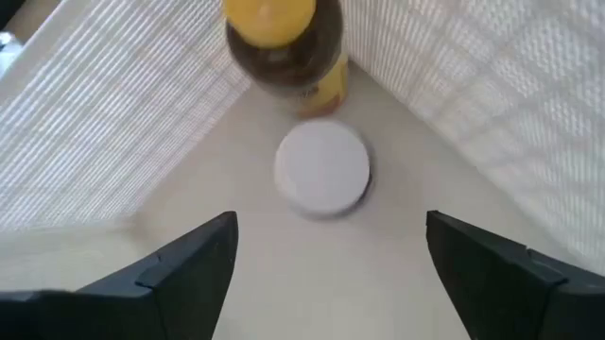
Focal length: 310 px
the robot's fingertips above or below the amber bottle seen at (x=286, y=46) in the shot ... below
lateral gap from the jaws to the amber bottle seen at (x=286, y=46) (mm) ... left 22
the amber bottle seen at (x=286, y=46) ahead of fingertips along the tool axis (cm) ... 7.8
